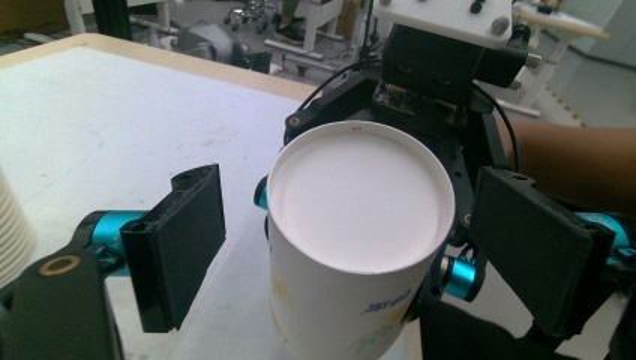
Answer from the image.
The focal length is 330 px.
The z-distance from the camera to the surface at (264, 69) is 1.903 m.
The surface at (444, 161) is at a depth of 0.157 m.
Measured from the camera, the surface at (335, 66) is 2.496 m away.
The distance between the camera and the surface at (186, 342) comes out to 0.193 m.
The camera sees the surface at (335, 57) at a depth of 2.689 m.
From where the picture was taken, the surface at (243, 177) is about 0.321 m away.
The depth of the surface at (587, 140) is 0.258 m.
